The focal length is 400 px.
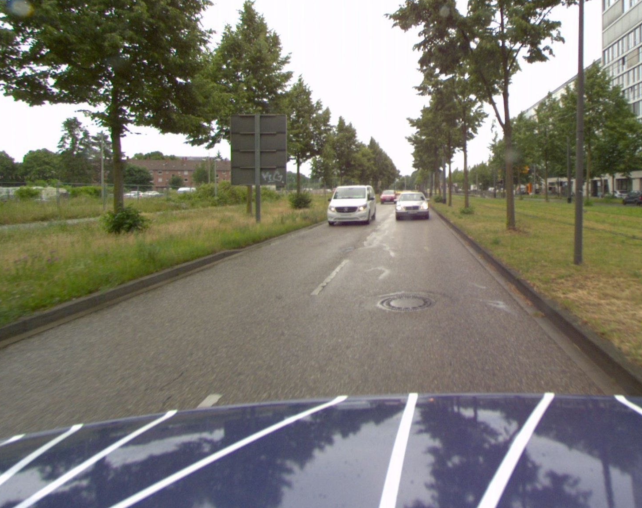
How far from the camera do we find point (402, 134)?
3805 centimetres

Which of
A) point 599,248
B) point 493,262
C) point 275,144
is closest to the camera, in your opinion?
point 493,262

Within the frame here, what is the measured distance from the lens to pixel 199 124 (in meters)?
13.3

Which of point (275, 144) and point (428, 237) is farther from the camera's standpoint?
point (275, 144)

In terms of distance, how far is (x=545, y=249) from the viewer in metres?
8.40

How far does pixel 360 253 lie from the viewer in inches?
424

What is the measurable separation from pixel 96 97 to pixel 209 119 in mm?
3263

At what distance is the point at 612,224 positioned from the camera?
13.1 metres

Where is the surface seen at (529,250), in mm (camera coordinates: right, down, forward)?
(4768, -21, 8498)

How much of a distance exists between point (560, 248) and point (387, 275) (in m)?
4.38

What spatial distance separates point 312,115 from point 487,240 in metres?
23.7

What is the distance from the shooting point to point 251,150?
17.9 m

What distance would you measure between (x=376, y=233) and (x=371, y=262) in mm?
6076

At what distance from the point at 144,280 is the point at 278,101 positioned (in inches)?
666

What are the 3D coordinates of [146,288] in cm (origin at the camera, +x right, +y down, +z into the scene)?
(-279, 51, 782)

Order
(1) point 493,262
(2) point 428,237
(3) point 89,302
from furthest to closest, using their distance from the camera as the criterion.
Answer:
(2) point 428,237
(1) point 493,262
(3) point 89,302

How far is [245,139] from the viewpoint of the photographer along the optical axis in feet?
58.5

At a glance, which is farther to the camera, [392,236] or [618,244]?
[392,236]

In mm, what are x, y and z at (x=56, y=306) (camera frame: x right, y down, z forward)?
(-3405, 625, 6566)

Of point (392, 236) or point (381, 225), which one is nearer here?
point (392, 236)

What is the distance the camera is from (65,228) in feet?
50.9

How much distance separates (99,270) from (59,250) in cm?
325

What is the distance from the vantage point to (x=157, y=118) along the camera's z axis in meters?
14.6
